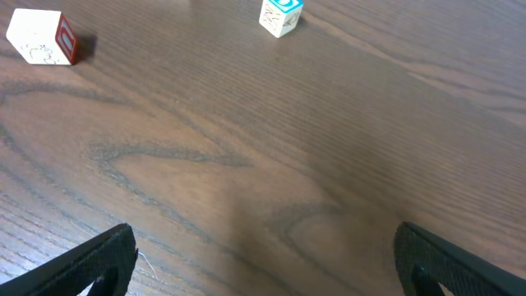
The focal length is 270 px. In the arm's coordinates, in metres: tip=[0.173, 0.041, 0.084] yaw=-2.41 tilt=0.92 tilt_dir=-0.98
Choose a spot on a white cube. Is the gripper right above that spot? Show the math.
White cube: pixel (43, 37)
Where the gripper would land: (235, 263)
Gap right in the picture ≈ -0.155 m
Gap up in the picture ≈ 0.150 m
Picture right, in the arm's axes = (cos(yaw), sin(yaw)) = (cos(-2.41), sin(-2.41)) = (-0.744, -0.668)
Picture up, in the arm's axes = (-sin(yaw), cos(yaw)) = (0.668, -0.744)
Move = gap right · picture right + gap up · picture up = -0.155 · (-0.744, -0.668) + 0.150 · (0.668, -0.744) = (0.216, -0.008) m
Target = tip + move = (0.173, 0.041) + (0.216, -0.008) = (0.389, 0.033) m
Distance to move = √(0.216² + (-0.008)²) = 0.216 m
Lined up (within 0.02 m)? 0.216 ≥ 0.02, so no
